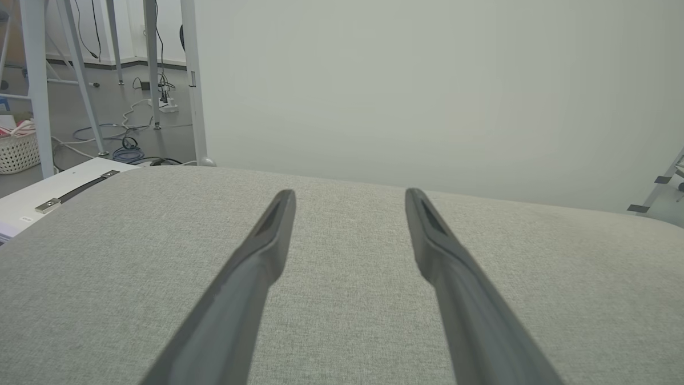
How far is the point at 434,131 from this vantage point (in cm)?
64.6

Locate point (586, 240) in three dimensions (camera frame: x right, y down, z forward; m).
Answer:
(0.355, 0.069, 0.399)

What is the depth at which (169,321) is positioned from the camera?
0.220 metres

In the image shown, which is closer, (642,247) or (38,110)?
(642,247)

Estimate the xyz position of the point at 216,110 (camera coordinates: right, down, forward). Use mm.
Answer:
(-298, -195, 646)

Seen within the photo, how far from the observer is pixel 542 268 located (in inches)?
12.81

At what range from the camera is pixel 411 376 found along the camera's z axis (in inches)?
8.27

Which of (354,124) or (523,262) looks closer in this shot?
(523,262)

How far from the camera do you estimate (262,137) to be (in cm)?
67.5

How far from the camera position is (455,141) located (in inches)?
25.85

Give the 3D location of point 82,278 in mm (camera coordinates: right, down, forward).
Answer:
(-234, 78, 242)

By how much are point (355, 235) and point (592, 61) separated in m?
0.636

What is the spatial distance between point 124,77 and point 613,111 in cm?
298.2

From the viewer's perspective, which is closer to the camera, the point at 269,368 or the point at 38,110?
the point at 269,368

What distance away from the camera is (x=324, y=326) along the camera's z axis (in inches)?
9.19

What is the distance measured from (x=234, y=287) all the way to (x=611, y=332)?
1.185ft

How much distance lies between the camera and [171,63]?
242.1 centimetres

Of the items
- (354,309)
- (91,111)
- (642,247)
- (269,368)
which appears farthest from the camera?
(91,111)

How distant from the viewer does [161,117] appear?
160.3cm

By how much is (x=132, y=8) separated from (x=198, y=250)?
2.975m

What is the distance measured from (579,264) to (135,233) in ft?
1.715

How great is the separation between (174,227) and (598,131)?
0.867 meters

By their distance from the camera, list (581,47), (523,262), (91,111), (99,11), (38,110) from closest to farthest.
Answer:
(523,262)
(581,47)
(38,110)
(91,111)
(99,11)
